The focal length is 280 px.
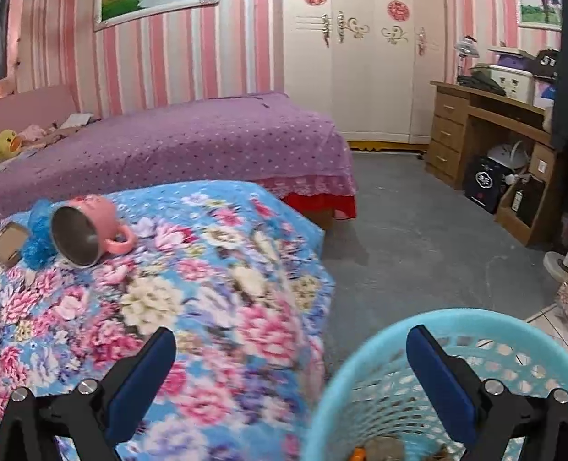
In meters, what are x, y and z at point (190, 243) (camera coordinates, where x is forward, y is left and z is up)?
(0.284, 0.098, -0.013)

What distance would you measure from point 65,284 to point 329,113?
2.32m

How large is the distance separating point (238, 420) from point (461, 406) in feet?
0.41

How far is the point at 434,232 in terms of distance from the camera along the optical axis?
1.24 m

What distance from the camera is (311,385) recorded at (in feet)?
0.68

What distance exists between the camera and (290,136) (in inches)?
36.31

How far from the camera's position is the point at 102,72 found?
6.999ft

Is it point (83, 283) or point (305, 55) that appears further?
point (305, 55)

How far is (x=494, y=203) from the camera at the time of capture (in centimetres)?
137.6

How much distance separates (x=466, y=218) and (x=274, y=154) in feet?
3.77

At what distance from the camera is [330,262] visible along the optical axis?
1.06m

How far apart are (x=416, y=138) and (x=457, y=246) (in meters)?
1.66

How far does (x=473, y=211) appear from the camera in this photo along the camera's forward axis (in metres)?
1.44

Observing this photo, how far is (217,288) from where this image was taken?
0.23 m

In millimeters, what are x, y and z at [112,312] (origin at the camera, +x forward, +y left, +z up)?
(206, 150, -69)

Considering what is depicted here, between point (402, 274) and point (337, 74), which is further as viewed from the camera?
point (337, 74)

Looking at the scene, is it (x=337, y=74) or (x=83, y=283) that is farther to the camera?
(x=337, y=74)
